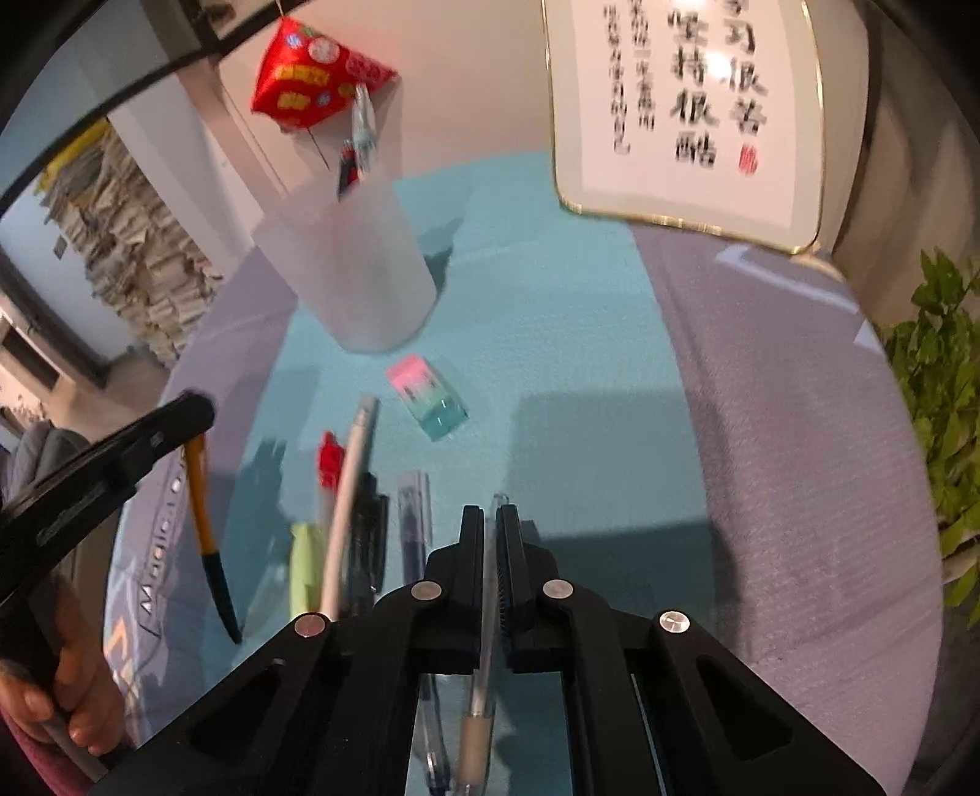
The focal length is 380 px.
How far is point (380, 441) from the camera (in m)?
0.181
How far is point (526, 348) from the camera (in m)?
0.187
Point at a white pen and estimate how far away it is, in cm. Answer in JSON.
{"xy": [346, 488], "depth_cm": 15.9}
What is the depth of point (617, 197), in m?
0.215
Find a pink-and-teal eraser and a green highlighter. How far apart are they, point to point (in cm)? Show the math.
Pink-and-teal eraser: at (427, 398), depth: about 17.4 cm
Green highlighter: at (306, 562), depth: about 14.7 cm
Difference across the image: about 9.2 cm
Depth difference = 17.4 - 14.7 = 2.7 cm
Straight-line distance = sqrt(difference across the image^2 + depth difference^2) = sqrt(9.2^2 + 2.7^2) = 9.6 cm
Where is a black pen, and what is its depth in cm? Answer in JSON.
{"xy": [367, 539], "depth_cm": 15.1}
